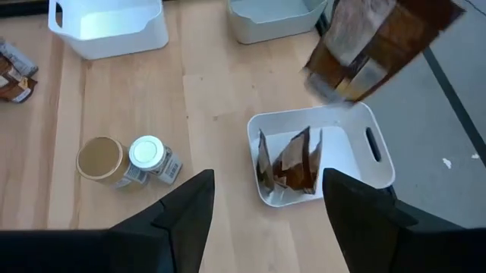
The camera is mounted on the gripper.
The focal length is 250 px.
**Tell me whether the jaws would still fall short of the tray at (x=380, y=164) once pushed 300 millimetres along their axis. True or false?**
False

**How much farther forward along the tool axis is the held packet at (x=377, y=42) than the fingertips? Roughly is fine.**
101 millimetres

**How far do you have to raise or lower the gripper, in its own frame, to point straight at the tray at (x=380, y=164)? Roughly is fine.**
112 millimetres down

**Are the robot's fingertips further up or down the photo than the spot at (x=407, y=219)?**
Up

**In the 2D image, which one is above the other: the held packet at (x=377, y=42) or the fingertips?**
The held packet at (x=377, y=42)

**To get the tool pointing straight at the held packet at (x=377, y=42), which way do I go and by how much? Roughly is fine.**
89 millimetres to the right; 59 millimetres up

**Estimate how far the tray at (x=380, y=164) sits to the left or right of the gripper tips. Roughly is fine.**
196 millimetres to the right

